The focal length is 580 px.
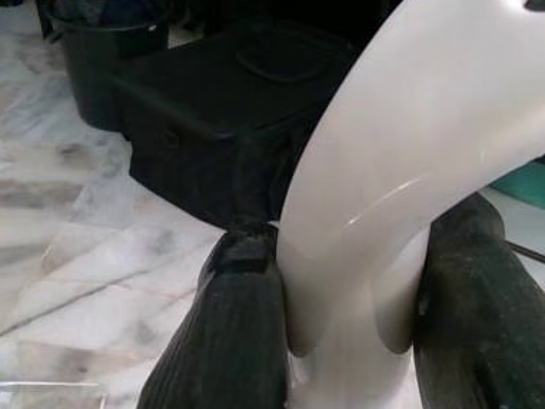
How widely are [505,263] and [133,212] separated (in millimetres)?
1157

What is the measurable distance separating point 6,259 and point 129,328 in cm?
29.3

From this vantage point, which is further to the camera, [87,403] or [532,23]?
[87,403]

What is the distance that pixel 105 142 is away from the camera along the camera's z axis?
4.486 feet

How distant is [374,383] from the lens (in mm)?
93

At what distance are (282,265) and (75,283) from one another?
101.8 centimetres

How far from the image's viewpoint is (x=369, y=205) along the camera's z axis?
6.5 centimetres

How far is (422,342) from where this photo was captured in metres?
0.073

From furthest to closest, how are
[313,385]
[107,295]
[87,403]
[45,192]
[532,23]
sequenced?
[45,192], [107,295], [87,403], [313,385], [532,23]

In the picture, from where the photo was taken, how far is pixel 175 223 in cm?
116.3

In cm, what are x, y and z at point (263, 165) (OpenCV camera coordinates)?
(-1.6, -7.2, 106.2)

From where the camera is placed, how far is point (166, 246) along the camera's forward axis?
1111 millimetres

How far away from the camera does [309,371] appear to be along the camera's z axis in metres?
0.089

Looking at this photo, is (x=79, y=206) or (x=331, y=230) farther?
(x=79, y=206)

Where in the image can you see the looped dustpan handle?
(457,86)

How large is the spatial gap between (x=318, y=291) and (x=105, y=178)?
1.249 meters

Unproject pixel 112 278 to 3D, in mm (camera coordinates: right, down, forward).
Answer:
(-292, 134, 1037)

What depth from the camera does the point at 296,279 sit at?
7.5 centimetres
